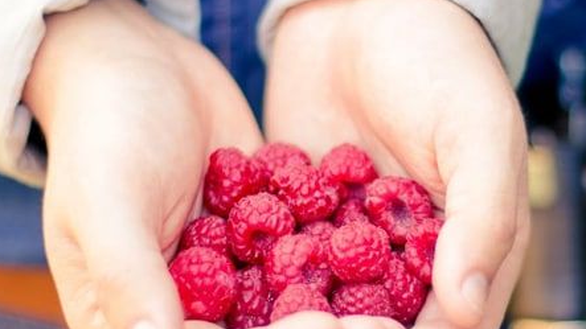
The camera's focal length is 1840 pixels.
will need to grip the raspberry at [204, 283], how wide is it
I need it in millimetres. 18 mm
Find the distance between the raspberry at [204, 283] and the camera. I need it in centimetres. 55 cm
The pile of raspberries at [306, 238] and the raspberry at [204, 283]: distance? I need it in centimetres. 5 cm
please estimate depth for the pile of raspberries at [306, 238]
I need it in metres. 0.59 m
